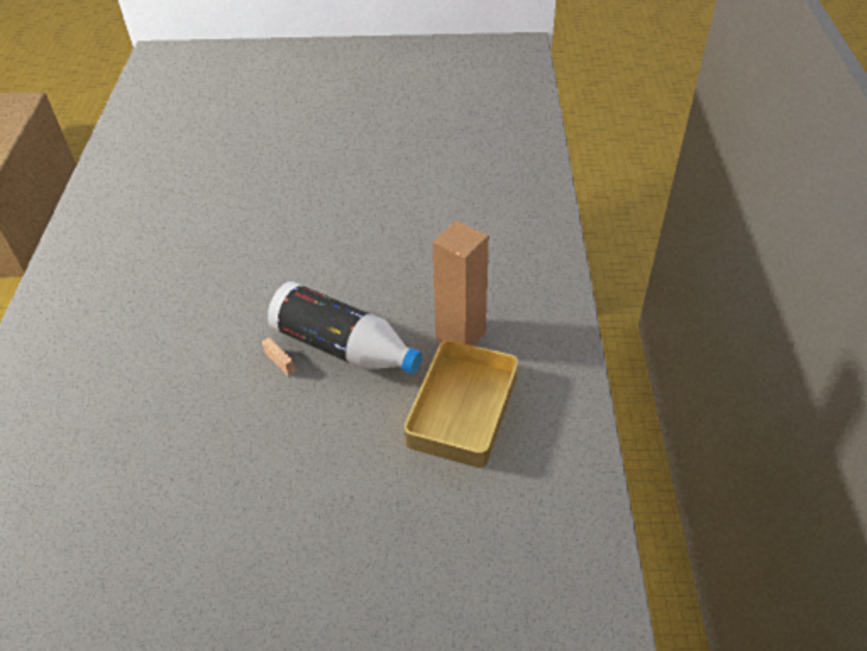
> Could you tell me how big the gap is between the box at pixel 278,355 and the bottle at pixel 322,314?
1.5 centimetres
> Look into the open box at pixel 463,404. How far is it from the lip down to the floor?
2.9 centimetres
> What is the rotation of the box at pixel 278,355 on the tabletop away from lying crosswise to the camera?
48°
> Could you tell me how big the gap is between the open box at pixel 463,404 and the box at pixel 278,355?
17.2 centimetres
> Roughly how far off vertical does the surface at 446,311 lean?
0°
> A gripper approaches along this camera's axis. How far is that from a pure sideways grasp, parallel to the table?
48°
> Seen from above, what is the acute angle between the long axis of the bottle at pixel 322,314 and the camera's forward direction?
59°
